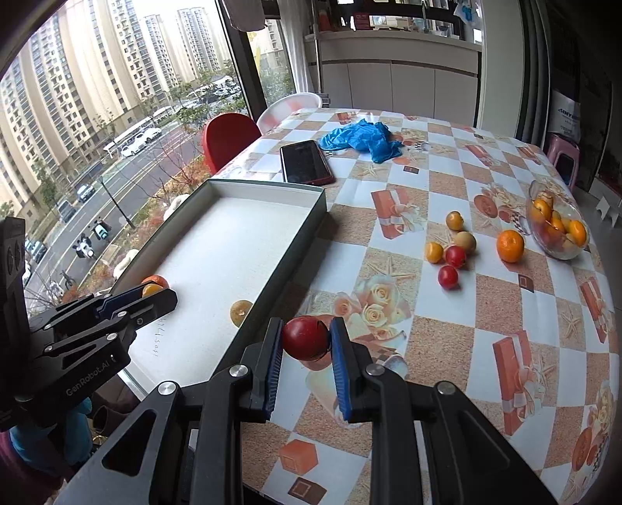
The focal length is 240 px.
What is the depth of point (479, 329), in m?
0.175
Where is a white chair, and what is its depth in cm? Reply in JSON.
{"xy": [290, 106], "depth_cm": 119.7}
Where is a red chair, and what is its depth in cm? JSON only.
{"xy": [229, 136], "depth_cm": 90.9}
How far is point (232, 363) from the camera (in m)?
0.179
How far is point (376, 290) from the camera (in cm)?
22.3
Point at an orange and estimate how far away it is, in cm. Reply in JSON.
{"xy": [510, 246], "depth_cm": 19.2}
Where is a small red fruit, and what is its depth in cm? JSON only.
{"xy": [305, 337], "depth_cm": 10.8}
